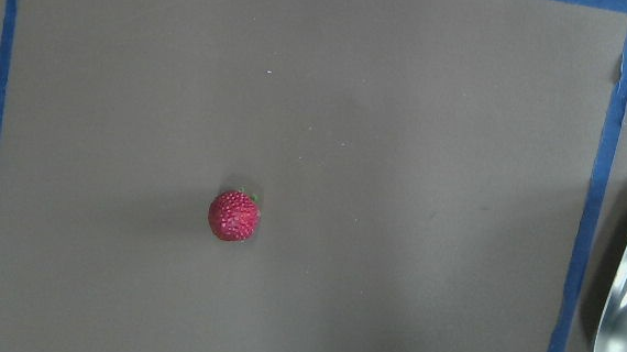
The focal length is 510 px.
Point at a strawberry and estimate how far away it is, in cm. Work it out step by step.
Position in the image: (233, 215)
Edge pixels: (208, 215), (260, 215)
Size in the image = 260 − 208 = 52 px
True size ≈ 3.2 cm
Distance from the camera = focal length × true size / size in the image = 510 × 3.2 / 52 = 31.4 cm
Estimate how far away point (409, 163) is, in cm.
32.0
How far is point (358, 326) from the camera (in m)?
0.333
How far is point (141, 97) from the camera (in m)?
0.339
